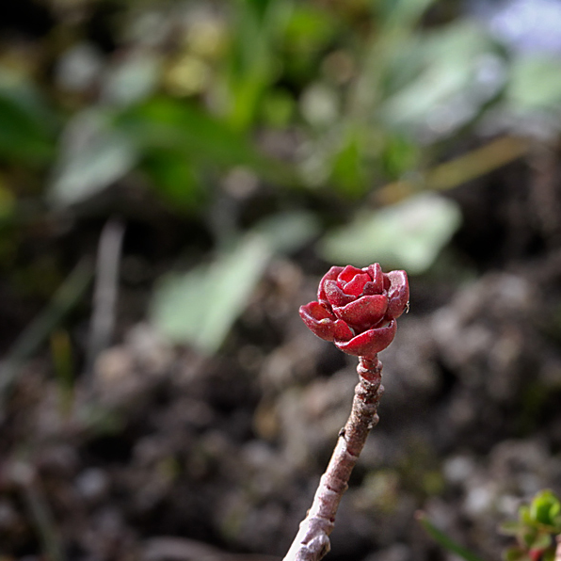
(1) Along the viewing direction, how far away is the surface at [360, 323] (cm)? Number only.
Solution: 13.4
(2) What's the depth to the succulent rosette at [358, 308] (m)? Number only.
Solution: 0.133
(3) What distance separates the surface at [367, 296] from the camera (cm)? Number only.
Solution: 13.5
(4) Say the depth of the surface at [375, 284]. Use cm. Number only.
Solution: 13.6
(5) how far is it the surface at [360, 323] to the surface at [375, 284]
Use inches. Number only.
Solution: 0.2
